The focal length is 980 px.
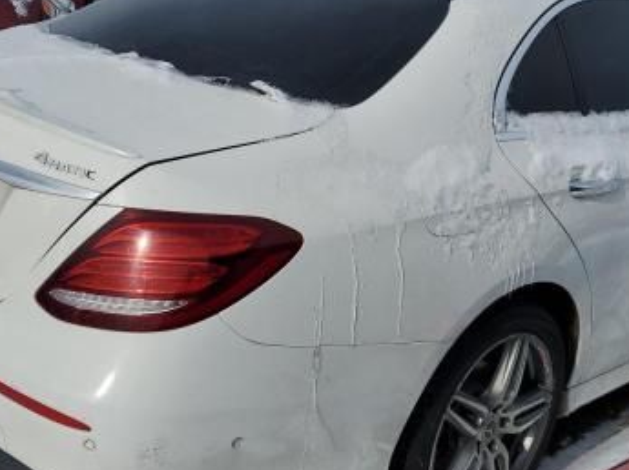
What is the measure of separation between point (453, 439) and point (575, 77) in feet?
3.68

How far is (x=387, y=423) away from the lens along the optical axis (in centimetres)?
225

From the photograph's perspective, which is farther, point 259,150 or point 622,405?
point 622,405

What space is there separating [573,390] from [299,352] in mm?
1270

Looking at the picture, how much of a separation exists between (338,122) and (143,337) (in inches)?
27.3

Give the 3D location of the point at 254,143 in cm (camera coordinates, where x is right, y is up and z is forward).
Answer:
(-13, 20, 209)

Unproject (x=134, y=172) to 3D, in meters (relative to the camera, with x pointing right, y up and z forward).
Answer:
(-0.36, 0.12, 1.94)

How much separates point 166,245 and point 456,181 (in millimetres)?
776

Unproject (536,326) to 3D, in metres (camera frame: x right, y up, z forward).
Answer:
(0.60, -0.25, 2.66)

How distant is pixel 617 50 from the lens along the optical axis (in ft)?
10.2

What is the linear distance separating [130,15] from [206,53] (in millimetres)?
484

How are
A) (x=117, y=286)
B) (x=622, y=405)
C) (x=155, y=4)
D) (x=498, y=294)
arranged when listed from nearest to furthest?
(x=117, y=286)
(x=498, y=294)
(x=155, y=4)
(x=622, y=405)

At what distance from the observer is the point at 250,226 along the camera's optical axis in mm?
1948

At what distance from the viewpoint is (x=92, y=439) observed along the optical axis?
1909mm

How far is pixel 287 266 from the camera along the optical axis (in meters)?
1.97

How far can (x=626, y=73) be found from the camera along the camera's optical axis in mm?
3121

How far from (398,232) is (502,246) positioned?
39cm

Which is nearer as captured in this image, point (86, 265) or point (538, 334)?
point (86, 265)

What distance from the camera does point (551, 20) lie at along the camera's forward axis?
2826 mm

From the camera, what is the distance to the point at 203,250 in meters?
1.91

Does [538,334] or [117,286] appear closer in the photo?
[117,286]

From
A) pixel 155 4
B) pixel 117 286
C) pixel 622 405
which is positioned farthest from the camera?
pixel 622 405

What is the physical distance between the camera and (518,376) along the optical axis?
8.85 feet
